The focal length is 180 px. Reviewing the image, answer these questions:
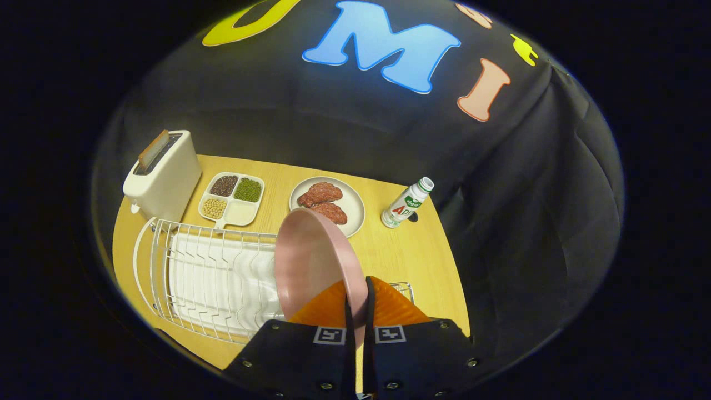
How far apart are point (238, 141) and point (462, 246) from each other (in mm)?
1065

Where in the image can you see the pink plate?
(311, 261)

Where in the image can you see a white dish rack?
[205,278]

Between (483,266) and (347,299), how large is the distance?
0.844m

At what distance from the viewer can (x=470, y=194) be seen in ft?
2.553

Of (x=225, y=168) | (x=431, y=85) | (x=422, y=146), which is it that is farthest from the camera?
(x=422, y=146)

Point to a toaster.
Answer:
(164, 175)

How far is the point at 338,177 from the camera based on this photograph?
1.935 feet

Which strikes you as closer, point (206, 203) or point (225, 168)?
point (206, 203)

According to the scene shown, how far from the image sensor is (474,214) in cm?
75.9

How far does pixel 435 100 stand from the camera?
1.351 feet

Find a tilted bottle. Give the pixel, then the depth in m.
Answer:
[405,204], 0.439 m

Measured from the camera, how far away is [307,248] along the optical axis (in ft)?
0.714

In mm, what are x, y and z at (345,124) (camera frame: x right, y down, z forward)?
(-43, -268, 466)

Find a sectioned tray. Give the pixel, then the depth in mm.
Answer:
(233,199), 363 mm

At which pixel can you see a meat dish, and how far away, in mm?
(329, 204), 468 mm

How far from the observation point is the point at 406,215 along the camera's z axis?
0.464 m

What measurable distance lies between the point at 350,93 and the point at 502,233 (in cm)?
83.2

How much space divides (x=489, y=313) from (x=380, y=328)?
0.891m

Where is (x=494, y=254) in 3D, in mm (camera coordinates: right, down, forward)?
(597, 243, 626)

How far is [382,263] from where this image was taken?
1.446ft

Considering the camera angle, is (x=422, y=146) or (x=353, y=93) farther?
(x=422, y=146)

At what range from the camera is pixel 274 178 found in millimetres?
477
